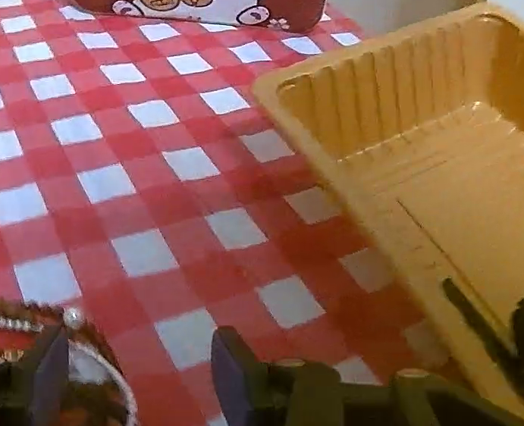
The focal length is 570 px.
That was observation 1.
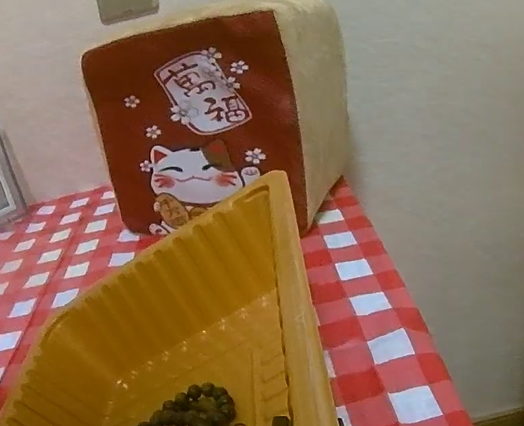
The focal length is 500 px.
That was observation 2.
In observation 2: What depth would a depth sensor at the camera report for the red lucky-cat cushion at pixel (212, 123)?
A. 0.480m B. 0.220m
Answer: A.
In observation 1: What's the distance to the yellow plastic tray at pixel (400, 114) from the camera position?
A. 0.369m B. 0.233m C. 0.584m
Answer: A.
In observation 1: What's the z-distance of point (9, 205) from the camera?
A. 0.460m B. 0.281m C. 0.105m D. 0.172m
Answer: B.
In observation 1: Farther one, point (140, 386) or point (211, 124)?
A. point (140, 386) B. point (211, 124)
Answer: B.
